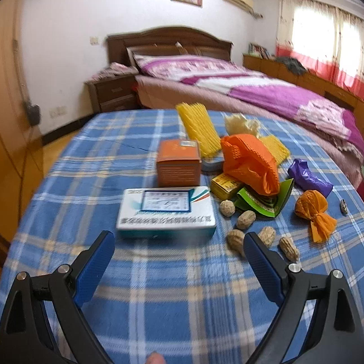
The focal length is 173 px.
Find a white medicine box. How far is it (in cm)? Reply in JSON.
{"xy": [167, 210], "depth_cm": 15.9}
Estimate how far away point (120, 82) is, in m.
1.33
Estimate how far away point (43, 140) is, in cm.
138.0
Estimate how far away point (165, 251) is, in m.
0.15
